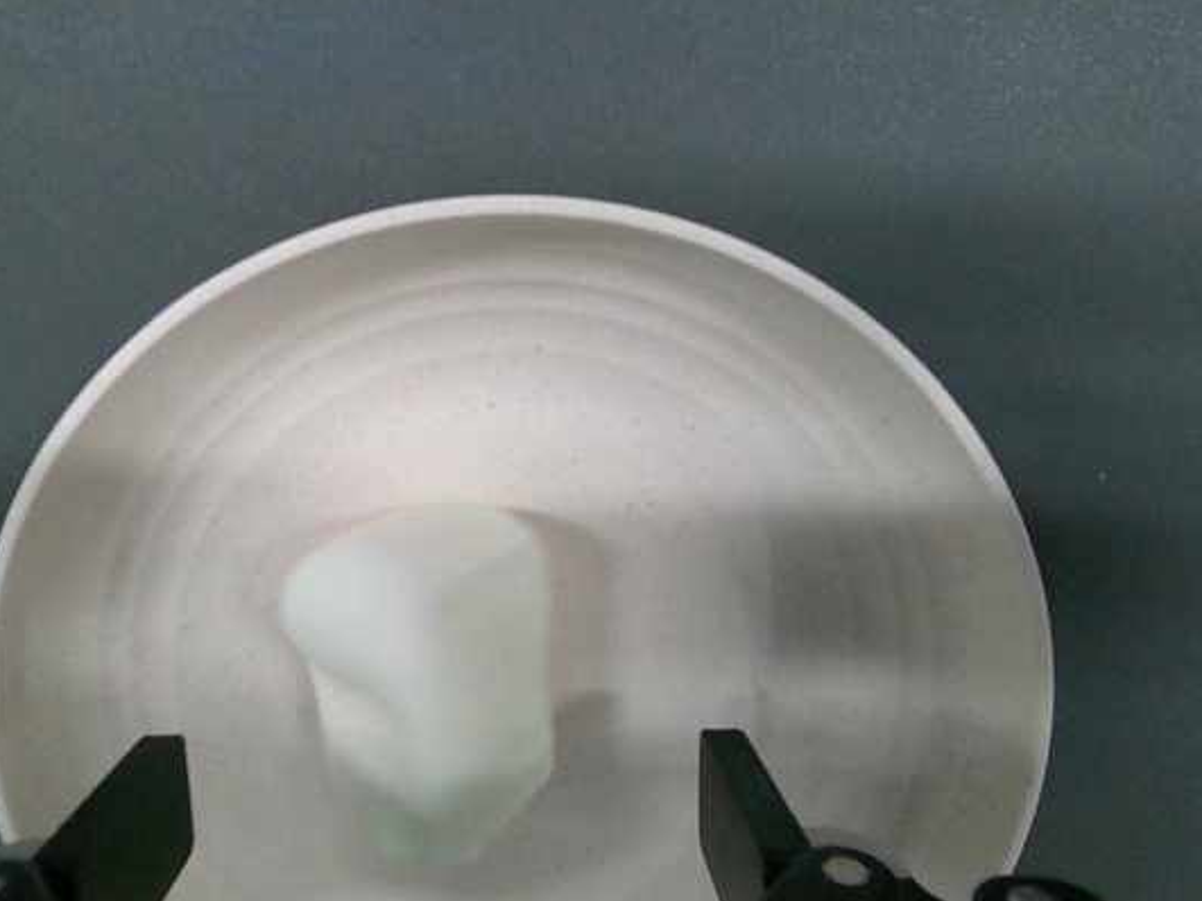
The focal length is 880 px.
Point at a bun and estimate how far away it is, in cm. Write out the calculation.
Pixel: (426, 689)
Opposite edges: (319, 725), (549, 648)
Span in pixels = sqrt((549 - 319)^2 + (725 - 648)^2) = 243 px
Physical span ≈ 5.1 cm
Distance from the camera = focal length * physical span / span in pixels = 880 * 5.1 / 243 = 18.5 cm
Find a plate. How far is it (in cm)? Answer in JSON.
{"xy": [177, 472], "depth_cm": 16.8}
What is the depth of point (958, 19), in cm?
15.7
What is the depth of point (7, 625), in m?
0.161
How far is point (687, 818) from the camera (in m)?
0.190
